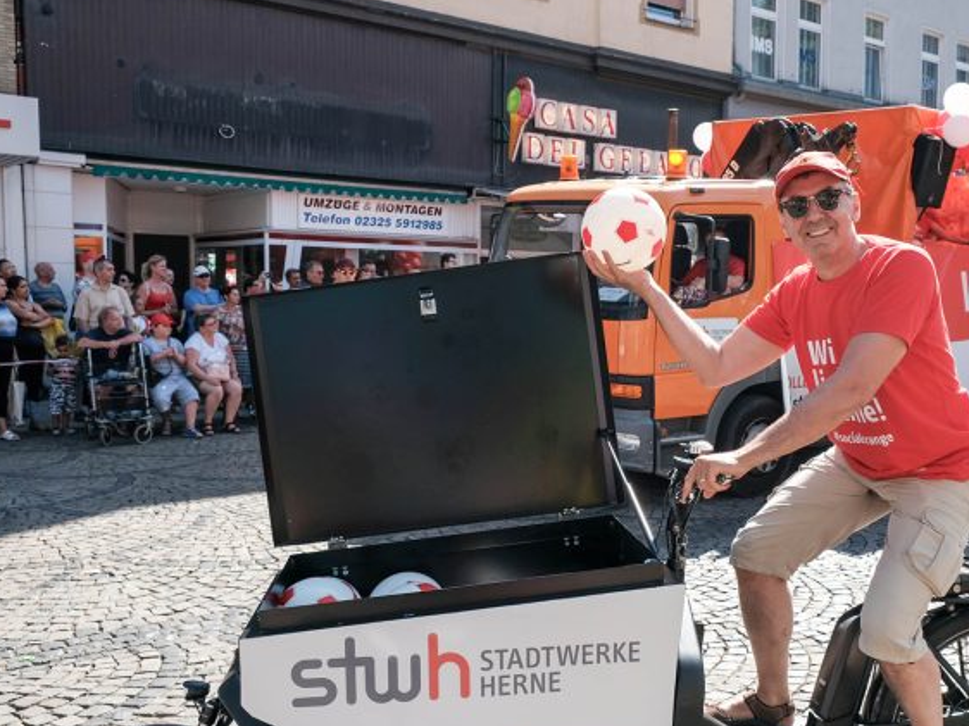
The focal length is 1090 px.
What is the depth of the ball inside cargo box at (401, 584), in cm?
293.3
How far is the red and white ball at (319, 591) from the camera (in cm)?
279.5
